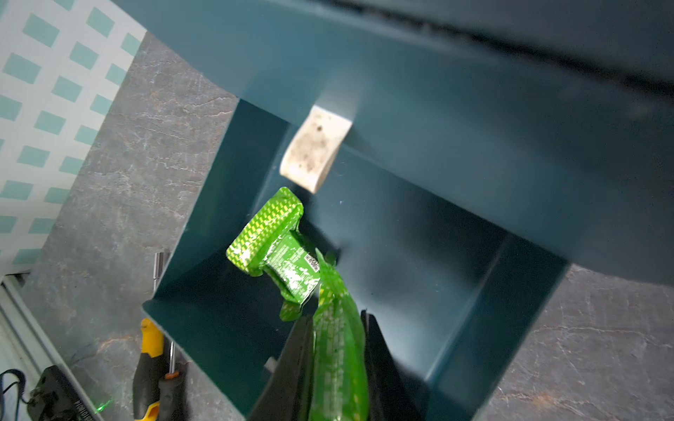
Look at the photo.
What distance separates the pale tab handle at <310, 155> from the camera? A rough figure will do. approx. 7 centimeters
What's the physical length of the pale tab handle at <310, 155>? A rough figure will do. approx. 2 centimeters
